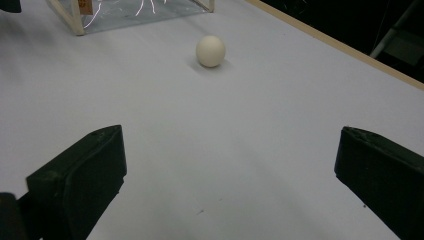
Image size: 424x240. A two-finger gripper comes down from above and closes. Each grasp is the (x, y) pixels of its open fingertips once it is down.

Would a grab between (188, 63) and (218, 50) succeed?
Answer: Yes

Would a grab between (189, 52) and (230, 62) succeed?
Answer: Yes

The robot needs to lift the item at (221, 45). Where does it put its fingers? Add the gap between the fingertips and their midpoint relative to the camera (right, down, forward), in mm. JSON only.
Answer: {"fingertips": [[188, 51], [229, 67]], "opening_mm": 63, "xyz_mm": [-4, -81, 294]}

